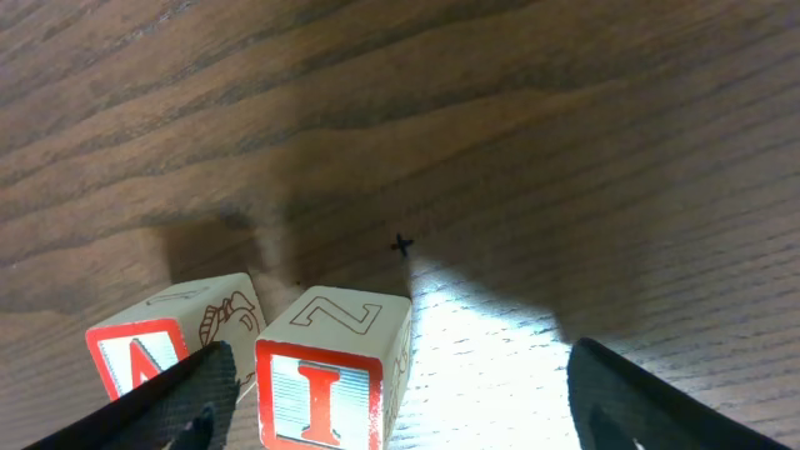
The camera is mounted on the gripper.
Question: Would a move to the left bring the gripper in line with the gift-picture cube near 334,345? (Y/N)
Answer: Y

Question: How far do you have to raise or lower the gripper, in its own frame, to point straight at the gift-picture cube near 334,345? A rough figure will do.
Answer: For the arm to point straight at the gift-picture cube near 334,345, its up/down shift in the gripper's own frame is 12 millimeters up.

